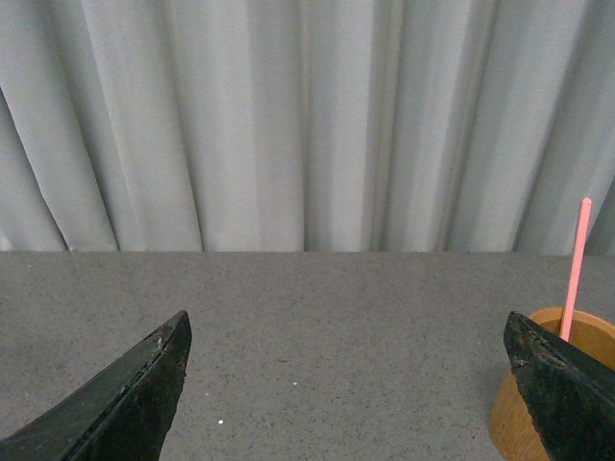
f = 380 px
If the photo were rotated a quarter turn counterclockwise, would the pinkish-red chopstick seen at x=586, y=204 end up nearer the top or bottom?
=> Top
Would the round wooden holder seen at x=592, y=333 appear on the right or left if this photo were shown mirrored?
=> Left
